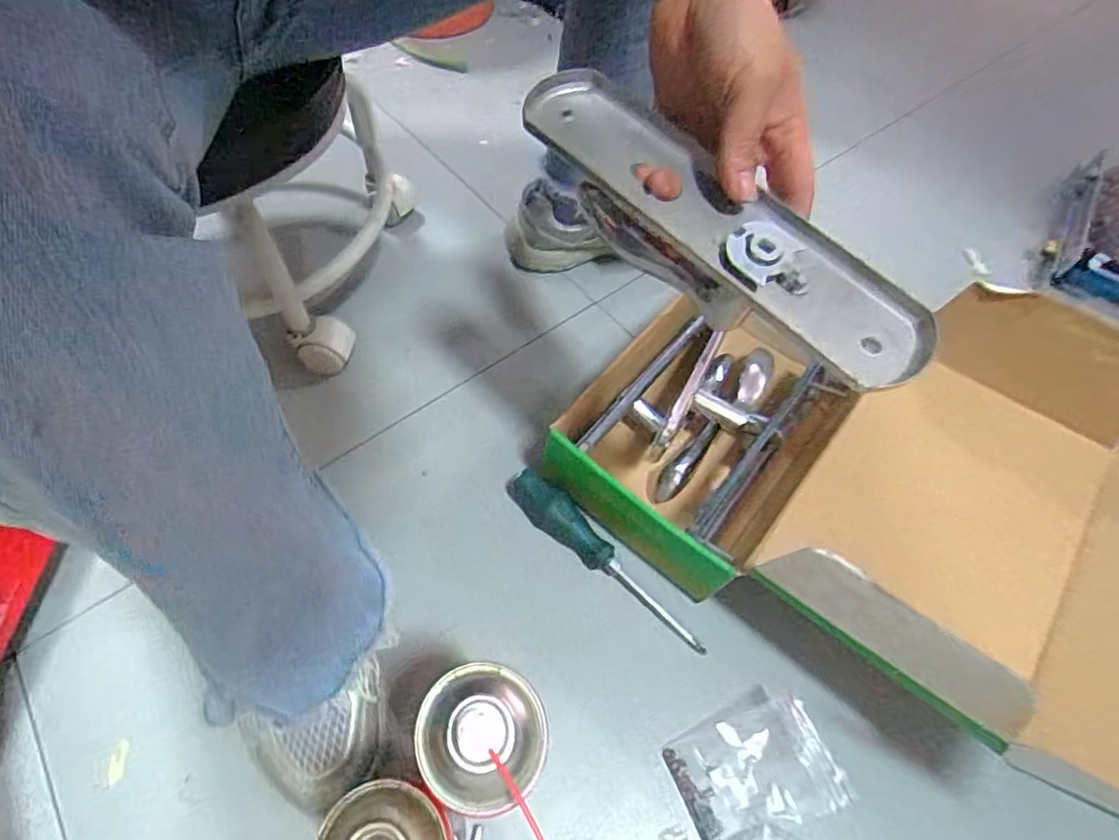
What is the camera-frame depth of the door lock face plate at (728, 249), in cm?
30.5
